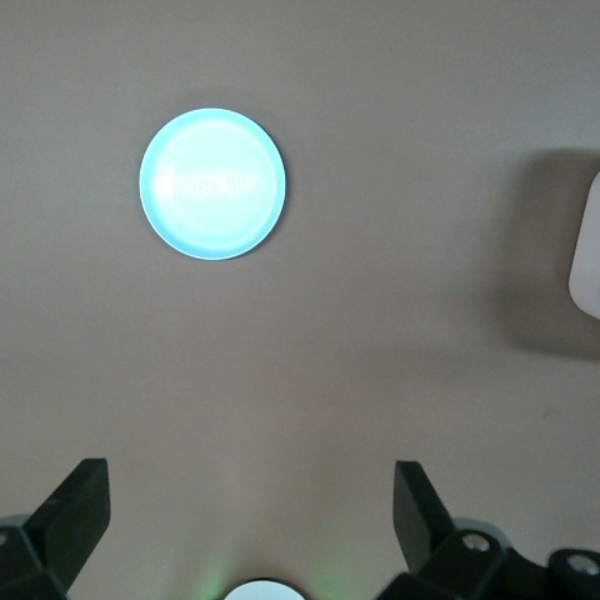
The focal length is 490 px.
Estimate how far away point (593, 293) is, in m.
0.542
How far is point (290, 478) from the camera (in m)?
0.686
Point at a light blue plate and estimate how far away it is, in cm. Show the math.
Pixel: (211, 180)
Edges: (160, 131), (266, 237)
Size in pixels = sqrt((266 - 160)^2 + (237 - 131)^2) = 150 px
Actual size ≈ 18.6 cm
Depth = focal length * actual size / size in pixels = 490 * 18.6 / 150 = 60.8 cm
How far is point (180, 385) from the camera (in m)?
0.673
